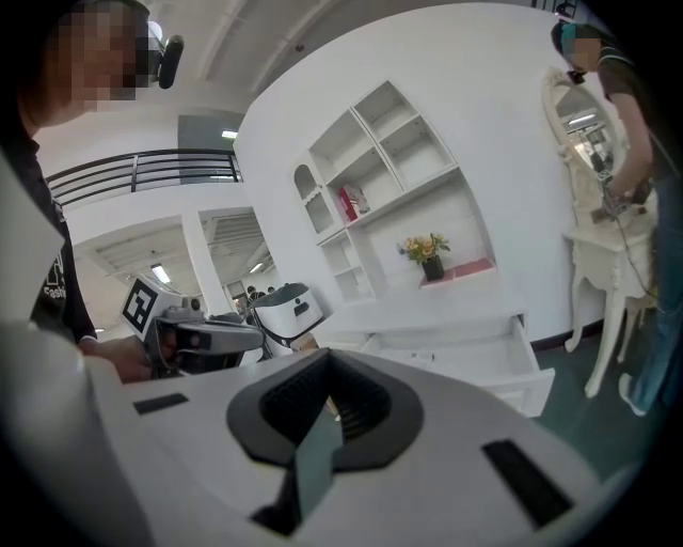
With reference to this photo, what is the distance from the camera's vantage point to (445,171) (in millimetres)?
579

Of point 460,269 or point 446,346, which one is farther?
point 460,269

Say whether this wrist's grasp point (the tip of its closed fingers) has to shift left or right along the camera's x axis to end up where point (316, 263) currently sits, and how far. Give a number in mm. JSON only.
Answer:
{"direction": "left", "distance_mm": 180}

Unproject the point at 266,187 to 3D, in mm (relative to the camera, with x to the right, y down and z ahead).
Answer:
(-849, -1063, 1780)

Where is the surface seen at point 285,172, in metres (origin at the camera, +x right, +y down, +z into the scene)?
(-0.517, -1.058, 1.499)

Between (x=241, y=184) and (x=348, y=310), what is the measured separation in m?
2.412

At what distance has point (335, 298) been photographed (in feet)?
5.257

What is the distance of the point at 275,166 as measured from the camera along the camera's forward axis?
155.9 cm

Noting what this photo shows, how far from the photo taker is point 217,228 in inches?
90.80

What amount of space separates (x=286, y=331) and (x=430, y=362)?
3.535 ft

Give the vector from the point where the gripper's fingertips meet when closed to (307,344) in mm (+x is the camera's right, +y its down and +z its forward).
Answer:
(-173, 425, 917)

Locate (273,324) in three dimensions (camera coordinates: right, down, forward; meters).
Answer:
(-0.505, 0.423, 1.260)

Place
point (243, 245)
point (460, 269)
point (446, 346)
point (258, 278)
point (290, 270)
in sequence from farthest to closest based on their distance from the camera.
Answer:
1. point (258, 278)
2. point (243, 245)
3. point (290, 270)
4. point (460, 269)
5. point (446, 346)

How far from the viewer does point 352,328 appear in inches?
29.85

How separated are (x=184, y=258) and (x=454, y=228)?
434.4cm

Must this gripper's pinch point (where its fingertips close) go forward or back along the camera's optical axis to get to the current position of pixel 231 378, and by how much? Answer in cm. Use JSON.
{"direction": "back", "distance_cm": 4.0}

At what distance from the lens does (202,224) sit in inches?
87.75

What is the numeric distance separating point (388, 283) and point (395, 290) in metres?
0.141

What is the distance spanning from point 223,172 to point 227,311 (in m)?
2.207

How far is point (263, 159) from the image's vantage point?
5.465 feet

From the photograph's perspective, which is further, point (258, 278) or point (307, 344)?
point (258, 278)

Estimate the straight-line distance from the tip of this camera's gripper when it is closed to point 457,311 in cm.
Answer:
58.2

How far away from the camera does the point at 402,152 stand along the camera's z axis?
841 mm

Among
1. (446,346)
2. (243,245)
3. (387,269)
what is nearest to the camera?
(446,346)

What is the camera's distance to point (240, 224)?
2678mm

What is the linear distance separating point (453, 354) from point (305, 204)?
3.990ft
